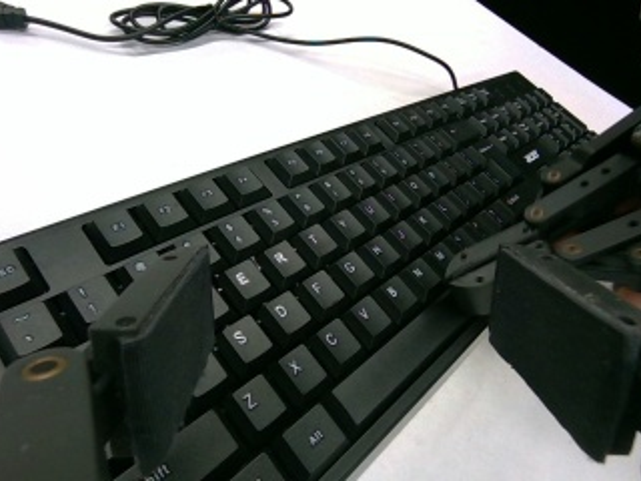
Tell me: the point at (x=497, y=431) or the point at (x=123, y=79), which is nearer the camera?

point at (x=497, y=431)

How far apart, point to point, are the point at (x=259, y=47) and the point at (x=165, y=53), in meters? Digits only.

0.070

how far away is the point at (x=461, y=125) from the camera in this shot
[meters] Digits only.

0.291

